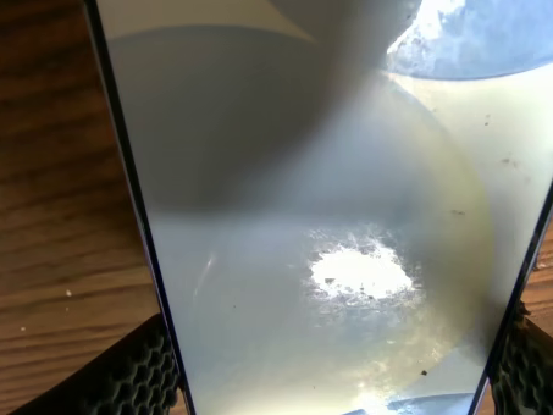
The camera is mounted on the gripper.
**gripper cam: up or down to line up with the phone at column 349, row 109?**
up

